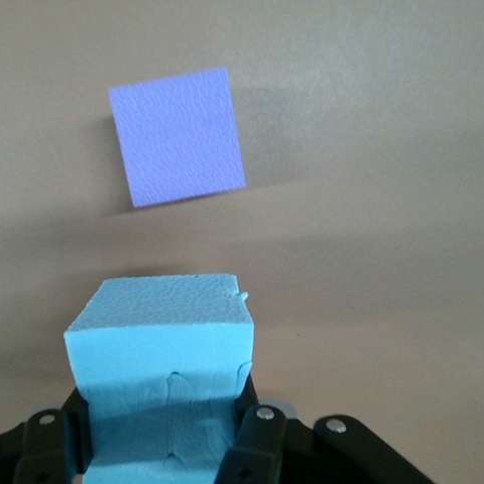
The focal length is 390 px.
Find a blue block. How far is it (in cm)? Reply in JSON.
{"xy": [159, 347], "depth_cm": 12.0}
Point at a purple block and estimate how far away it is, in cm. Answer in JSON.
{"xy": [175, 121], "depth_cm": 19.4}
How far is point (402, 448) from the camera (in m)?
0.304
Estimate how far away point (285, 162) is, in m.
0.257
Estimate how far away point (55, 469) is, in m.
0.087
